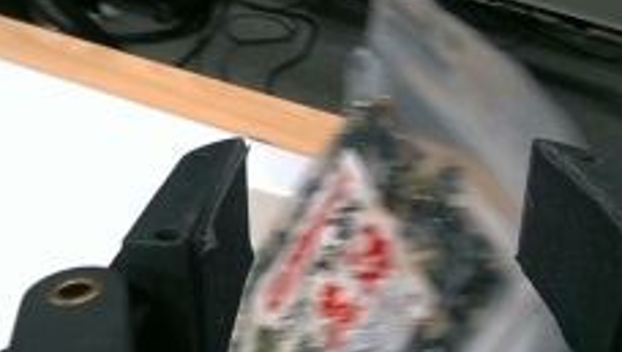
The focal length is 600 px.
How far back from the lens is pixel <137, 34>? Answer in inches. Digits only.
68
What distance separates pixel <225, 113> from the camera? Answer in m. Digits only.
0.54
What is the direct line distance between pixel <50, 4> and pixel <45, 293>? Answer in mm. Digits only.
1761
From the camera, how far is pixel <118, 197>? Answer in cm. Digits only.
43
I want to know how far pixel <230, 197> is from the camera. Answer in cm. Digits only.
9
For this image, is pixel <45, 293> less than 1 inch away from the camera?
No
